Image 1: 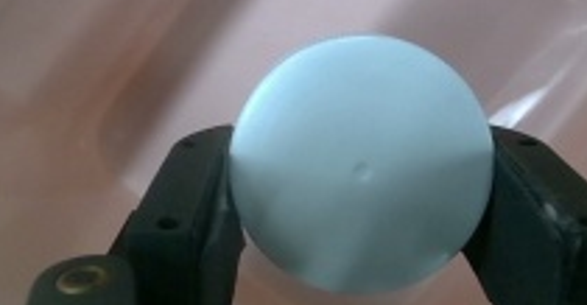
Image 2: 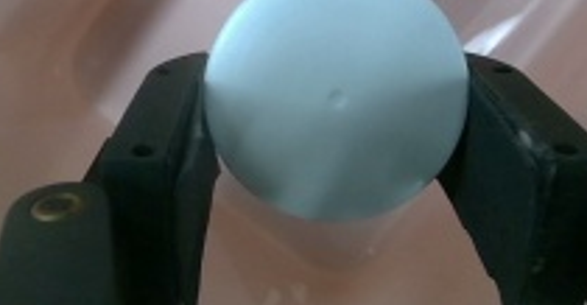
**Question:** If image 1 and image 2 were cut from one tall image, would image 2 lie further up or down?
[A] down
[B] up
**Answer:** [A] down

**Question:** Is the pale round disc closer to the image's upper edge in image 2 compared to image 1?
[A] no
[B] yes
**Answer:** [B] yes

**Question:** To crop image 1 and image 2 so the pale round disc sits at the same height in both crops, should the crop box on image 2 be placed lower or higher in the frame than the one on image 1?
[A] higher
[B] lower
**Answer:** [A] higher

